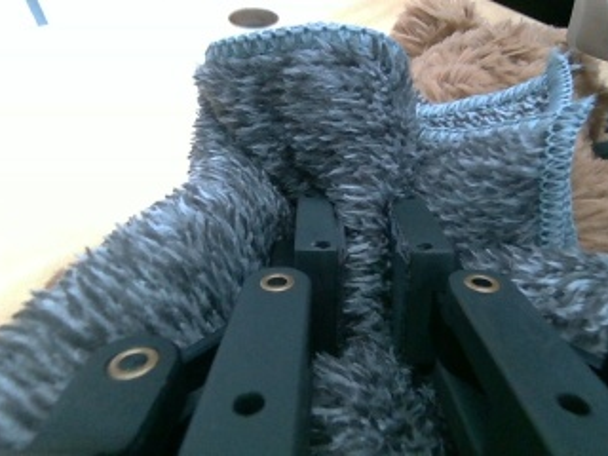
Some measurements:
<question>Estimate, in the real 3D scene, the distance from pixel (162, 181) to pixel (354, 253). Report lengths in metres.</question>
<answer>approx. 0.189 metres</answer>
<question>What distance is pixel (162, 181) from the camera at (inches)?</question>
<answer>approx. 10.0 inches</answer>
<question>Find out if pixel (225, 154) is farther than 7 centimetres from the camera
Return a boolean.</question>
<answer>true</answer>
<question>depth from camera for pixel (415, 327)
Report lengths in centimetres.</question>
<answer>approx. 8.4 centimetres</answer>
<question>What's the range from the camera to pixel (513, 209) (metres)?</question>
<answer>approx. 0.115 metres</answer>
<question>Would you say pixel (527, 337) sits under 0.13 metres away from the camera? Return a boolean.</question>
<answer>true</answer>
